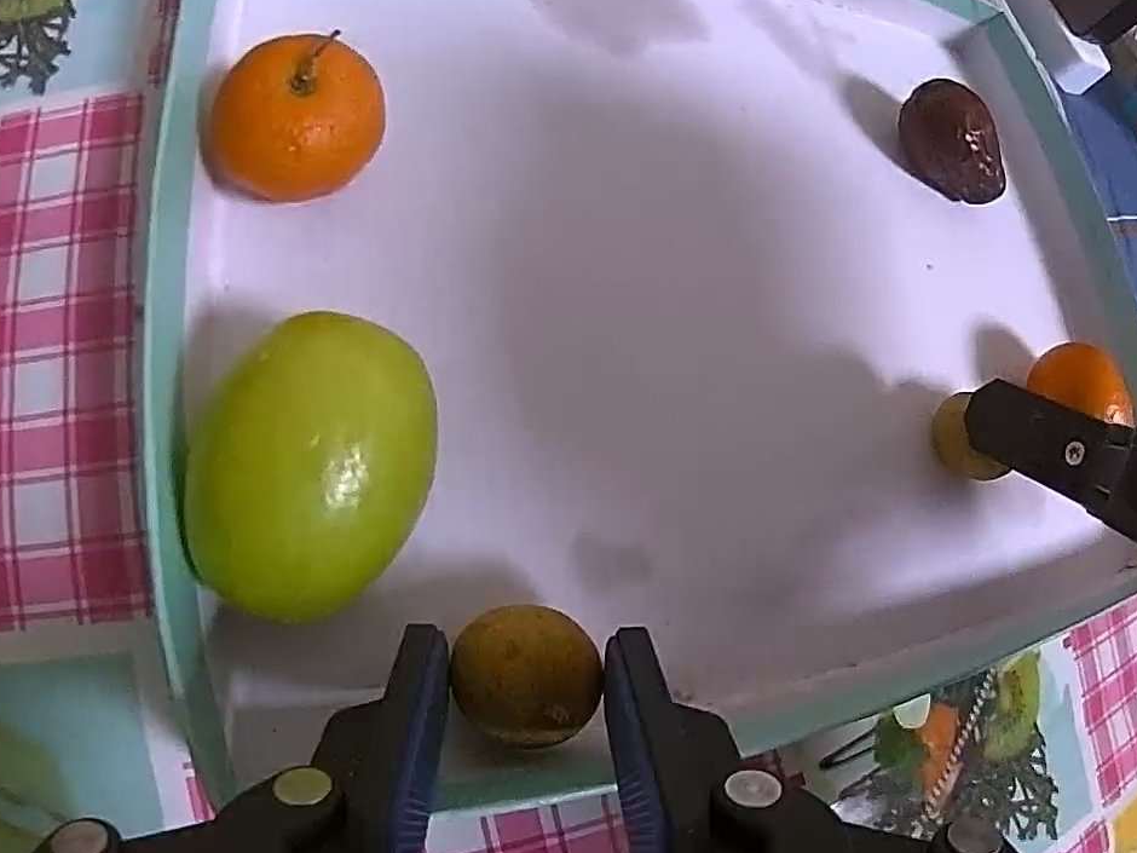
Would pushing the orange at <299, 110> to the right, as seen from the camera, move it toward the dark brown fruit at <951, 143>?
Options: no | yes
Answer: yes
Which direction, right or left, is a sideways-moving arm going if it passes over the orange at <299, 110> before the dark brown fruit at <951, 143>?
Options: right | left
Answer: right
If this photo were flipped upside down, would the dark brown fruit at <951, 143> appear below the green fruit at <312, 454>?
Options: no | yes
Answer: yes
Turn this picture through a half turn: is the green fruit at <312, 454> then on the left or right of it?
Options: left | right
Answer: right
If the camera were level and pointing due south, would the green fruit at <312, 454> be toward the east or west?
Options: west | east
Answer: east
